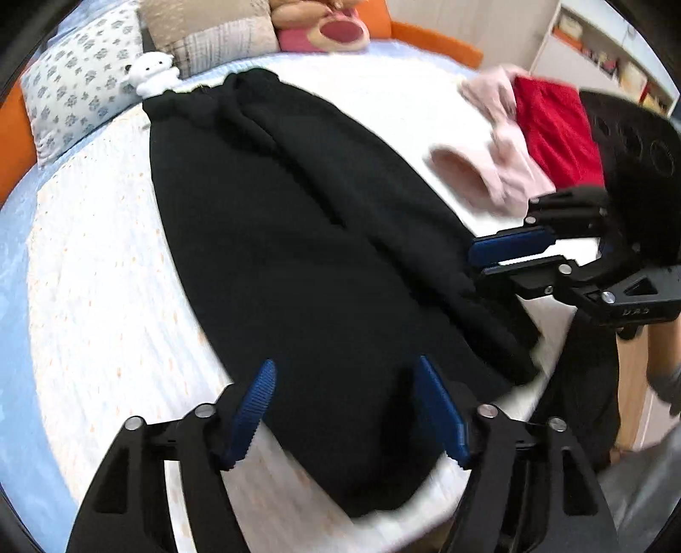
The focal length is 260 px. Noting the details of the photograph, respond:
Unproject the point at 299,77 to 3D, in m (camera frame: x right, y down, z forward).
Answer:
(-0.097, -0.471, 0.420)

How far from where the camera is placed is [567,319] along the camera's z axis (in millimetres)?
217

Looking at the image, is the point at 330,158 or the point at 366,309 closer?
the point at 366,309

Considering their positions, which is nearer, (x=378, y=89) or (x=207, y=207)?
(x=207, y=207)

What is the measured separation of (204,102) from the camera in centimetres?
27.8

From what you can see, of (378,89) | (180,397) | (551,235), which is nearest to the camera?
(551,235)

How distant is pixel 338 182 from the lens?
221 millimetres

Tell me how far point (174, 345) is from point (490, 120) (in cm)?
66.9

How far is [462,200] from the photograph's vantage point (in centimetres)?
26.6

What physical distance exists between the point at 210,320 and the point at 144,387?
0.093 meters

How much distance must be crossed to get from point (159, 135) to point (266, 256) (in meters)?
0.315

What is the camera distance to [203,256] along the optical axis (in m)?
0.205

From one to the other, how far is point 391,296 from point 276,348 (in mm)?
96

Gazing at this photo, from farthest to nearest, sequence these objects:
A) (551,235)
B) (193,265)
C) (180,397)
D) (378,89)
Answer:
(378,89) → (193,265) → (180,397) → (551,235)

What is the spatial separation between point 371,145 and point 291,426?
276 millimetres

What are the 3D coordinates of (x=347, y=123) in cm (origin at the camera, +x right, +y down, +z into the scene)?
(0.5, -19.6, 25.7)

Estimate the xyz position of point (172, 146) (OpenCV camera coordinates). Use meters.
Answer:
(-0.234, -0.200, 0.258)

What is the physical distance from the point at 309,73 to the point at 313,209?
0.477 metres

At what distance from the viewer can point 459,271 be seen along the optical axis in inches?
7.58

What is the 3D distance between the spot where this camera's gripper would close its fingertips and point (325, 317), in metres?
0.065

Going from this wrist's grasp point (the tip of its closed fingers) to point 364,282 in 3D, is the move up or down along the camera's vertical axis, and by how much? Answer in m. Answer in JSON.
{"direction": "up", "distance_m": 0.043}

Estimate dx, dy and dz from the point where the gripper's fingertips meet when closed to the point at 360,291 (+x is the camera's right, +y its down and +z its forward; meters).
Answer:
(0.013, -0.035, 0.071)

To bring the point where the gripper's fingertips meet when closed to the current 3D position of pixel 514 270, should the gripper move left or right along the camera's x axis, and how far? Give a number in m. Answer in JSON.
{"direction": "right", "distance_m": 0.100}

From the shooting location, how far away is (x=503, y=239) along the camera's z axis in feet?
0.489

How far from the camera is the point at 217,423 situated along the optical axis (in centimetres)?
7.1

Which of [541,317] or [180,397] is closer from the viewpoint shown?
[180,397]

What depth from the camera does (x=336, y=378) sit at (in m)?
0.177
